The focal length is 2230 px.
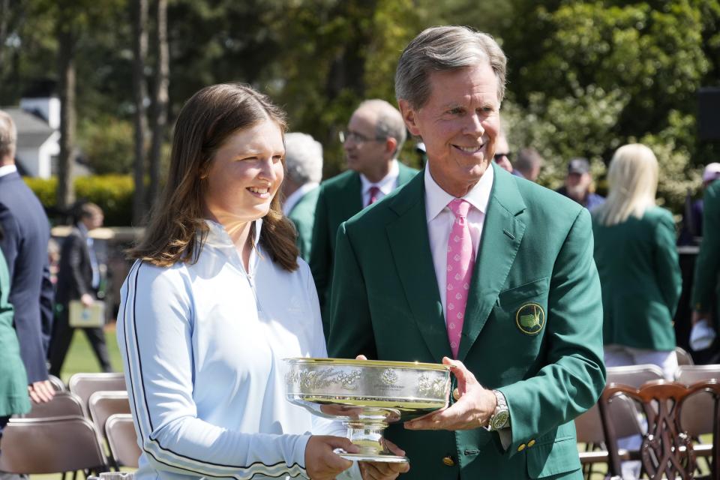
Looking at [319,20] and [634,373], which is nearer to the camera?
[634,373]

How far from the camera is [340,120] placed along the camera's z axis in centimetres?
4725

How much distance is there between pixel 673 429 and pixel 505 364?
4390 millimetres

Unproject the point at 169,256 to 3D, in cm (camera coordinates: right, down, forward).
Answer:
(-46, 4, 541)

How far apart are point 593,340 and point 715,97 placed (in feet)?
47.4

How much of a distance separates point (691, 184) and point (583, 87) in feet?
26.3

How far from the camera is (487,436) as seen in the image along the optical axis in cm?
546

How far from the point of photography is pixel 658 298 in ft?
47.9

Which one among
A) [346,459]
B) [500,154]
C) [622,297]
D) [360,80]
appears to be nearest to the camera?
[346,459]

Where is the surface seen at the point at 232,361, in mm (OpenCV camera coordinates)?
(-304, 290, 5316)

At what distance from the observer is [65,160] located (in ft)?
223

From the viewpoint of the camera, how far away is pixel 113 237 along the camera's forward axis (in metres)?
57.2

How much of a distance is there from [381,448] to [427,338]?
649 mm

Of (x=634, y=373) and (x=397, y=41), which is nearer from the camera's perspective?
(x=634, y=373)

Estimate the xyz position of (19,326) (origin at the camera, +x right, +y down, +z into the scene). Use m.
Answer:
(-1.73, 0.44, 11.32)

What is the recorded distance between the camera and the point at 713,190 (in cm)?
1588

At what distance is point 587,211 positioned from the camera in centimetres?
566

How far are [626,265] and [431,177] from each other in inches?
347

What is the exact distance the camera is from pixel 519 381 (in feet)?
17.5

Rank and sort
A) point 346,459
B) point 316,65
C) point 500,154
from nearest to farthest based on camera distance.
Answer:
point 346,459
point 500,154
point 316,65

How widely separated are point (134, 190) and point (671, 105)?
1540 centimetres

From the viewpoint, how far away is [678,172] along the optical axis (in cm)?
5506

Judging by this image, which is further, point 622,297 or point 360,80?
point 360,80
